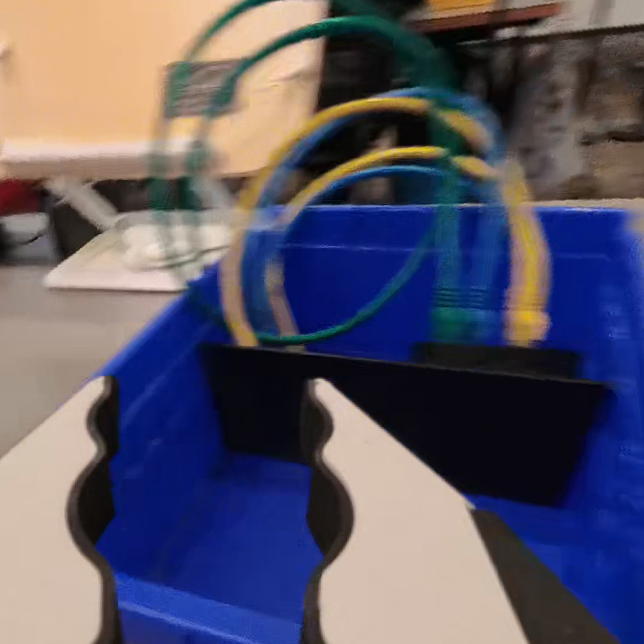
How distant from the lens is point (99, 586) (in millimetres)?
69

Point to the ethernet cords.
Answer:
(353,163)

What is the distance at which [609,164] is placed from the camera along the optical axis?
10.363 feet

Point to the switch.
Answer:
(499, 354)

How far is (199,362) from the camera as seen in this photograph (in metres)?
0.32

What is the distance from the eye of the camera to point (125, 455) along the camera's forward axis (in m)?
0.25

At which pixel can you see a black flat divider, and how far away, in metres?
(468,425), 0.297 metres

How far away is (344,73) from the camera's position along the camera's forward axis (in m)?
1.89

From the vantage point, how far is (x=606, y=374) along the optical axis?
30.9 centimetres

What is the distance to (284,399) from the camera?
0.32m

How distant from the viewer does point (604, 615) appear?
0.21 m

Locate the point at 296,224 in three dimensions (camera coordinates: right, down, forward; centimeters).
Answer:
(-2.4, -5.8, 41.8)
